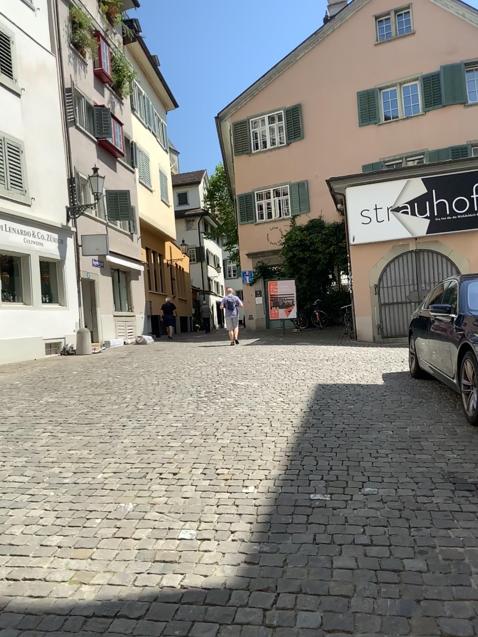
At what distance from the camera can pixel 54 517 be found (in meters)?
3.16

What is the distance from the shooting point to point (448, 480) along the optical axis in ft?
11.2

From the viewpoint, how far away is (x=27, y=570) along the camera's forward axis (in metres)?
2.55

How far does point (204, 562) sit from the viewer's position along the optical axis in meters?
2.52

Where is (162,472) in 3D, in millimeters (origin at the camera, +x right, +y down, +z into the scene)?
(-561, 1121, 3814)

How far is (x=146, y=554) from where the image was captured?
103 inches

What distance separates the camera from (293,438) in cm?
457

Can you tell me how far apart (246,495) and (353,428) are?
1756mm

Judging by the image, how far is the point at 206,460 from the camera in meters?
4.07

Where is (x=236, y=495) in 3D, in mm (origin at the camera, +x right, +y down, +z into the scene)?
(-22, 1116, 3318)

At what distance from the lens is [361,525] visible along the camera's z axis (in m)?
2.83

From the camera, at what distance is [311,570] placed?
2416mm

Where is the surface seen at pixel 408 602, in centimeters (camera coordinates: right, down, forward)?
(68, 116, 215)

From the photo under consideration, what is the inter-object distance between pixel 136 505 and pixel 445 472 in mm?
2027
